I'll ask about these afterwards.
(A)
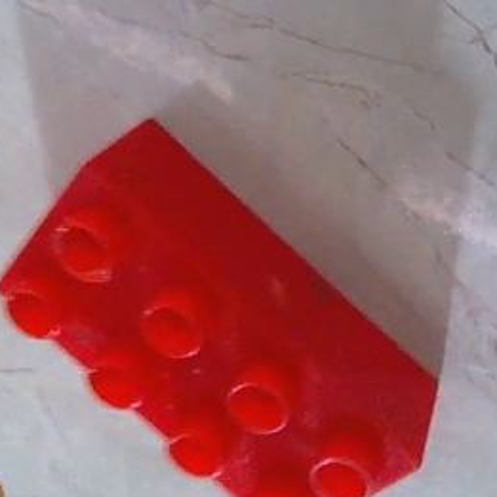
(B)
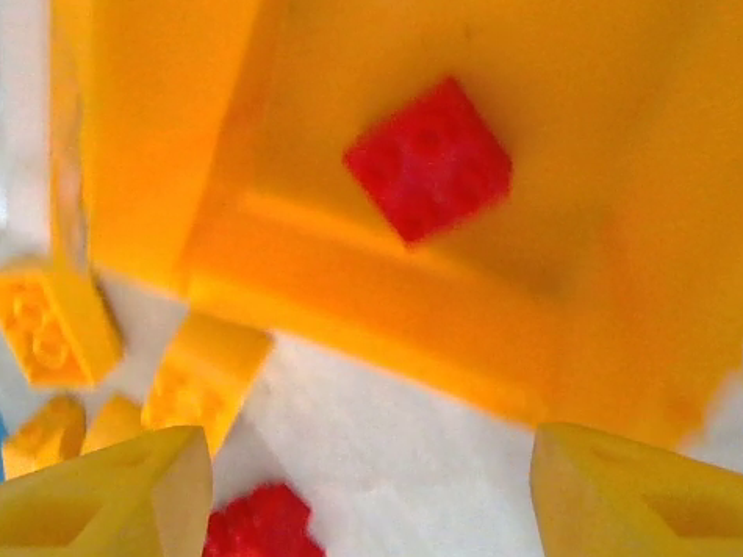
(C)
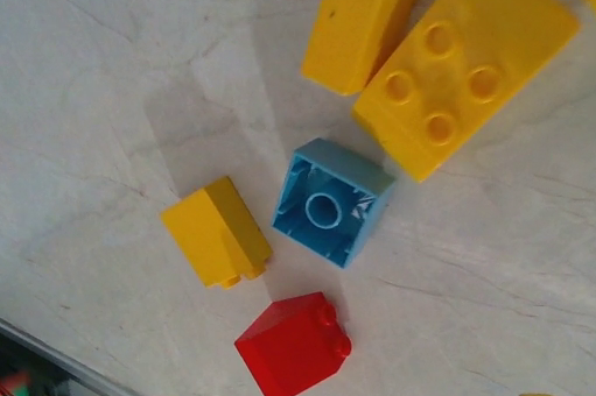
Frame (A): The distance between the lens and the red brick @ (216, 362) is 10.8 cm.
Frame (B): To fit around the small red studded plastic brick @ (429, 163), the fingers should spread 3.5 cm.
